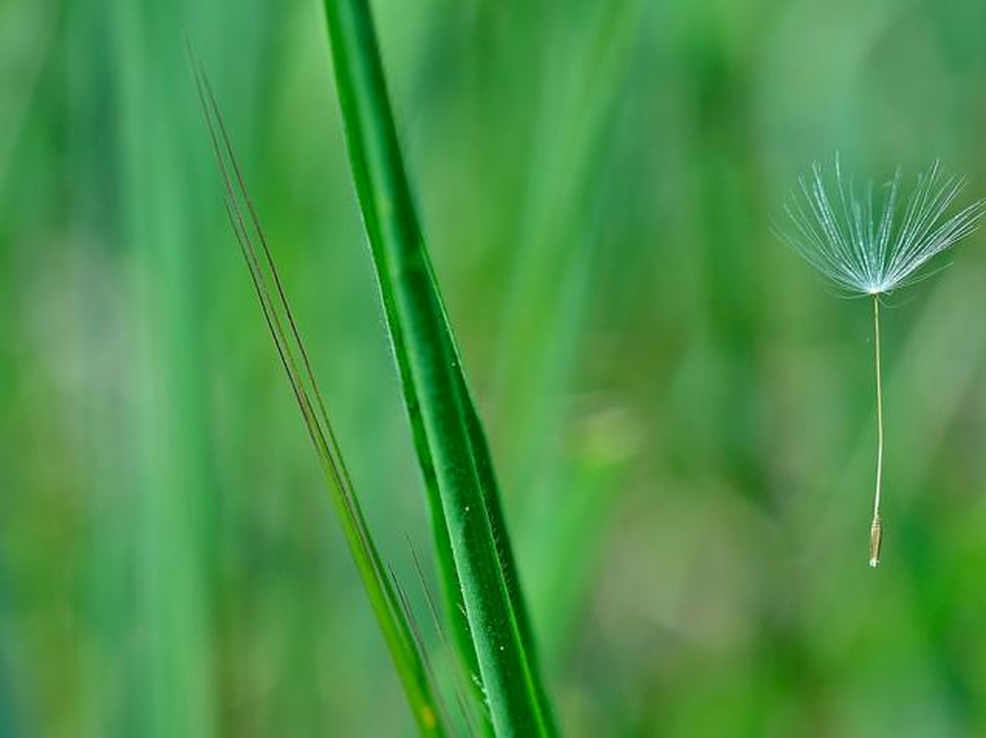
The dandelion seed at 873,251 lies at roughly 0.087 m from the camera.
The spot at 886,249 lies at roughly 0.087 m from the camera.
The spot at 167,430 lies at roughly 0.104 m from the camera.
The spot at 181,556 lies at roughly 0.104 m from the camera.
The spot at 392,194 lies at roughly 0.058 m from the camera.
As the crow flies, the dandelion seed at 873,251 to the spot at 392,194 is 0.033 m.
